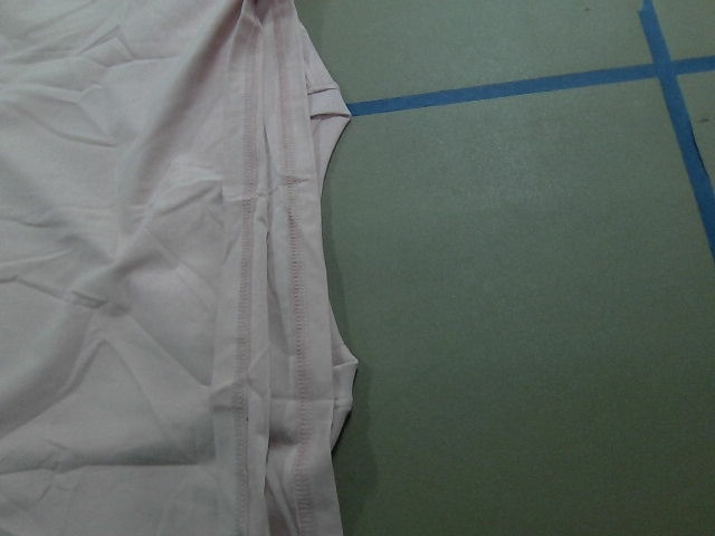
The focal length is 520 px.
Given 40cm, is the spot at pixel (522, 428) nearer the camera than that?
Yes

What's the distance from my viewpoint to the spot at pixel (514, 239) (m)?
0.275m

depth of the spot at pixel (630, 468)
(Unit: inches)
9.1in

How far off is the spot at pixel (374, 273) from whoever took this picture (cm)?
28.0cm

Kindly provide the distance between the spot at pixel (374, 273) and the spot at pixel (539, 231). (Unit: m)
0.090m

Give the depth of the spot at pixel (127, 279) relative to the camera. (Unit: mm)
294mm

